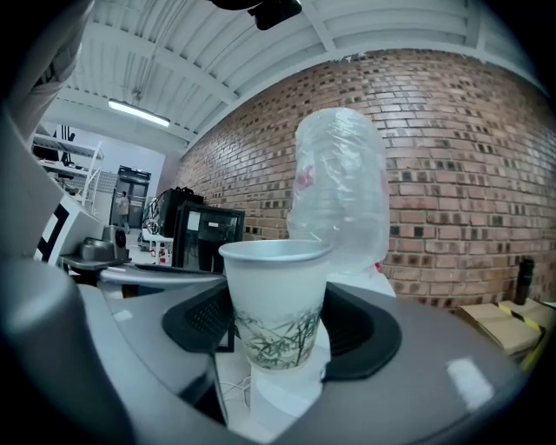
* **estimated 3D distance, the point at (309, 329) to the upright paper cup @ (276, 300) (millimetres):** 34
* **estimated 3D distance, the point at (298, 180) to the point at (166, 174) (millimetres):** 5282
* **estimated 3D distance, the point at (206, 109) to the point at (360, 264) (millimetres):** 2961
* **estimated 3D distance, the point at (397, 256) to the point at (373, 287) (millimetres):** 361
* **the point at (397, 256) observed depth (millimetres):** 414
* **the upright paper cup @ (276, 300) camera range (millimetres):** 52
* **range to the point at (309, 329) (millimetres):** 60
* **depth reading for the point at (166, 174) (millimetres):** 3560
